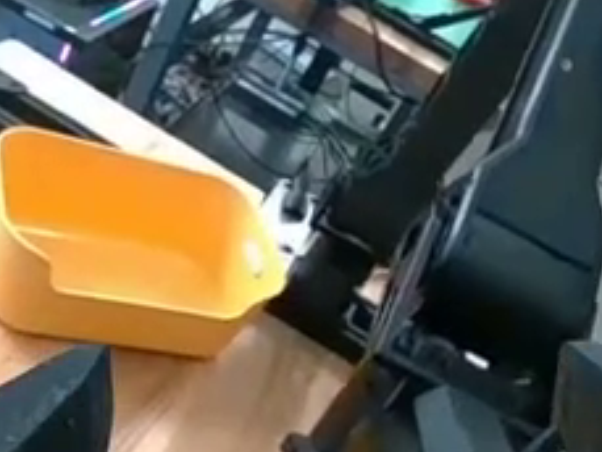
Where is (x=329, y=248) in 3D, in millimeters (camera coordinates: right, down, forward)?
(23, 19, 700)

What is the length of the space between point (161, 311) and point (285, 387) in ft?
0.42

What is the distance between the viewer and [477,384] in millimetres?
306

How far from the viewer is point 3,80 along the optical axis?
773mm

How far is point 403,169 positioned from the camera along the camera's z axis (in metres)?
0.64

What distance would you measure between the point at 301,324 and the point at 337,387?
0.217 feet

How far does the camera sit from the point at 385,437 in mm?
279

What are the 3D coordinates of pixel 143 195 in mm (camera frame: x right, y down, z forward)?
(-125, -24, 670)

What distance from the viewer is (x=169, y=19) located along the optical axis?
190.3 centimetres

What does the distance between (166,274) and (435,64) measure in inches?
45.46

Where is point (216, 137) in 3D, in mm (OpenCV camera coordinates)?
(-241, -250, 2423)

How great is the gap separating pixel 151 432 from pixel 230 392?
0.08 metres

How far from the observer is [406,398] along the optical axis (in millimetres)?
296

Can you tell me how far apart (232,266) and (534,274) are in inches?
15.24

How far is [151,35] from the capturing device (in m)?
2.12

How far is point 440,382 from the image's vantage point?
300mm

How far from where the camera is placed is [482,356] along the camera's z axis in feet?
1.05

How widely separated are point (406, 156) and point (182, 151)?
0.30 m
